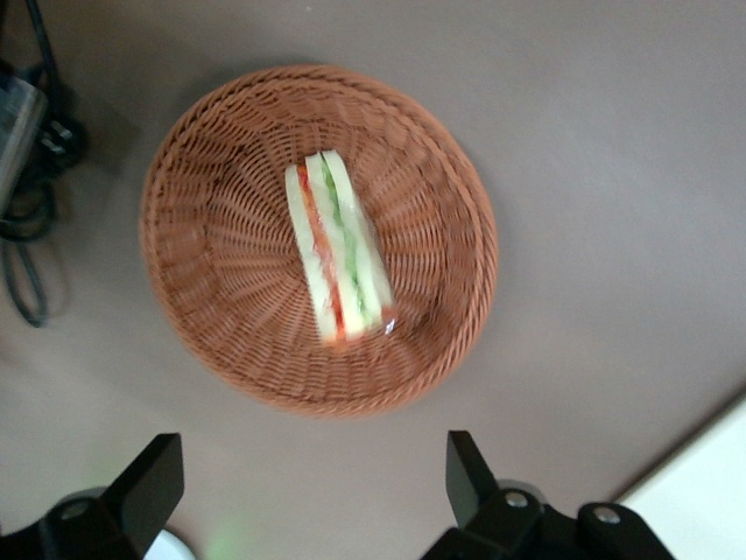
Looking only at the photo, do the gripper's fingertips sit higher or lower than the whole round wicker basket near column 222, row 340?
Lower
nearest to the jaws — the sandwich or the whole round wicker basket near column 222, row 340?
The sandwich
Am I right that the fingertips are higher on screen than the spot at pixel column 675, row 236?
No
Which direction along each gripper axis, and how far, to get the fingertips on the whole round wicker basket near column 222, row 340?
Left 0.127 m, down 0.038 m, forward 0.246 m
